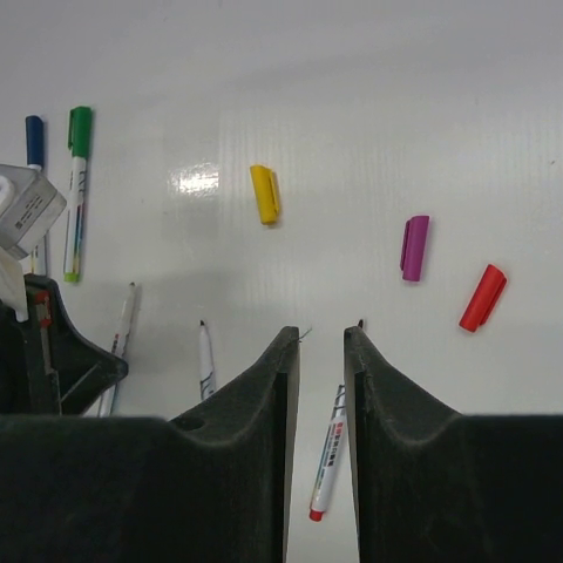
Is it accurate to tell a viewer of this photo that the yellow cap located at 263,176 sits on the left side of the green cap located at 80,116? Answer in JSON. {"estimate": "no"}
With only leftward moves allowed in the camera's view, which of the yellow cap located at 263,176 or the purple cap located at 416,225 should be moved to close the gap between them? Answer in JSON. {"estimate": "the purple cap"}
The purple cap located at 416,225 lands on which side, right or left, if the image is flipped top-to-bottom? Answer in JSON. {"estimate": "right"}
